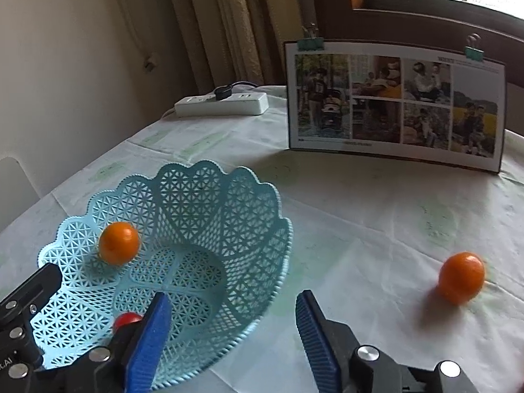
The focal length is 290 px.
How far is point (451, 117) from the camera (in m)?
0.26
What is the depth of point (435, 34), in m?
0.46
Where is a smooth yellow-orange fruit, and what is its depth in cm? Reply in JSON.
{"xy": [119, 238], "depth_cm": 23.4}
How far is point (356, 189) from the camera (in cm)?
28.7
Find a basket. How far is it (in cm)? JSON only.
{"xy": [216, 236], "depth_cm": 26.3}
